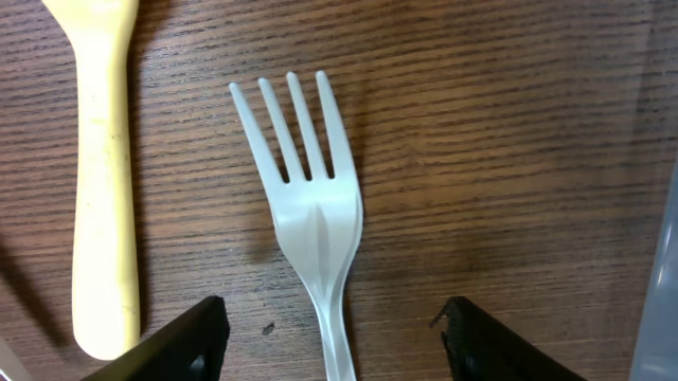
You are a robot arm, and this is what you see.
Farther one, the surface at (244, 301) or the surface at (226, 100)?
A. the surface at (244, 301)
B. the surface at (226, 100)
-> A
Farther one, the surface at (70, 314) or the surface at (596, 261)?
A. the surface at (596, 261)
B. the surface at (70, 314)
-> B
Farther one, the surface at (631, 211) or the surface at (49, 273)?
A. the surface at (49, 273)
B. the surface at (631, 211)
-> A
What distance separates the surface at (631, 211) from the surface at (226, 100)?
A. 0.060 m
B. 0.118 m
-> B
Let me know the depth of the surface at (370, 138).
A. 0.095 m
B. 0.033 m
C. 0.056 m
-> A
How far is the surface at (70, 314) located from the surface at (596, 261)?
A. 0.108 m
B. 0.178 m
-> B
